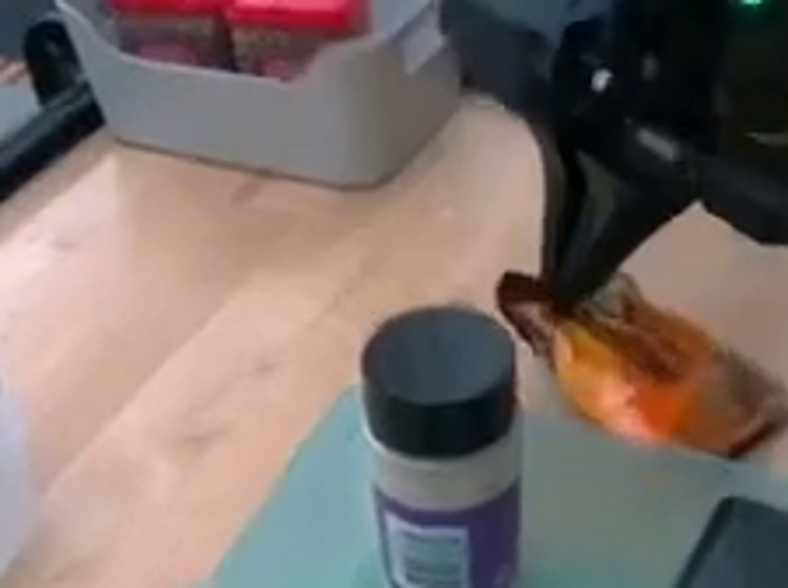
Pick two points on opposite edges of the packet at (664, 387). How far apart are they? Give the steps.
Actual span ≈ 11.9 cm
Edges: (505, 279), (751, 447)
Span in the image = √((751 - 505)² + (447 - 279)²) = 298 px
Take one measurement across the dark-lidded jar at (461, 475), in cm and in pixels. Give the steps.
Actual span ≈ 4.4 cm
Edges: (369, 483), (519, 471)
Span in the image = √((519 - 369)² + (483 - 471)²) = 150 px
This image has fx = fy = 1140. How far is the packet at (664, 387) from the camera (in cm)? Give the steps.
Depth = focal length · actual span / span in the image = 1140 · 11.9 / 298 = 45.5 cm
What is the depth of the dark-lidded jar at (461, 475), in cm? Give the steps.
Depth = focal length · actual span / span in the image = 1140 · 4.4 / 150 = 33.4 cm
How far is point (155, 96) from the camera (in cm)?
60.1
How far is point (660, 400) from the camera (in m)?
0.433
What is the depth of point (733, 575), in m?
0.298
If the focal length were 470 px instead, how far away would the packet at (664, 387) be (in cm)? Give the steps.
Depth = focal length · actual span / span in the image = 470 · 11.9 / 298 = 18.8 cm
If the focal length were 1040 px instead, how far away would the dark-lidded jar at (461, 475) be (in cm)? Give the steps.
Depth = focal length · actual span / span in the image = 1040 · 4.4 / 150 = 30.5 cm
